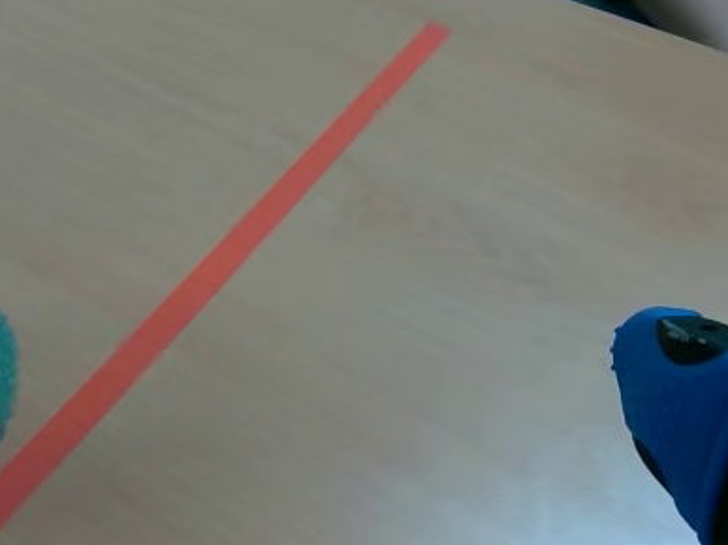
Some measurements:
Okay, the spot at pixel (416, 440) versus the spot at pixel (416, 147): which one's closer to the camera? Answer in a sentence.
The closer one is the spot at pixel (416, 440).
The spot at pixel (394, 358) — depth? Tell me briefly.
About 37.6 cm.
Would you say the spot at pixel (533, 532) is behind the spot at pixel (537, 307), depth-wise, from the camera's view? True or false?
false
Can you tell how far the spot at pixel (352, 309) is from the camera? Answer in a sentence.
The spot at pixel (352, 309) sits about 39.4 cm away.
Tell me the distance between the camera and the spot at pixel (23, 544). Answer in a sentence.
That's 30.7 cm.
